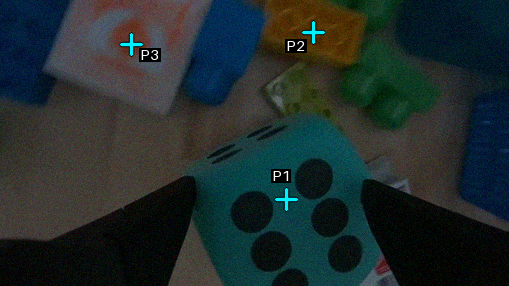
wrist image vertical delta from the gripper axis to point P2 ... 0.065m up
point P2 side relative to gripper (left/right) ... right
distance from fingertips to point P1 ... 0.008m
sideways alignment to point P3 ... 0.079m left
